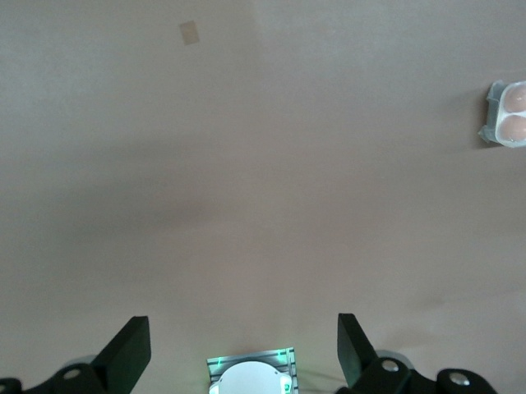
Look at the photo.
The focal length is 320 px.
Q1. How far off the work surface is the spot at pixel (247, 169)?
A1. 0.0 cm

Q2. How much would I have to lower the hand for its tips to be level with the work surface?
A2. 40.4 cm

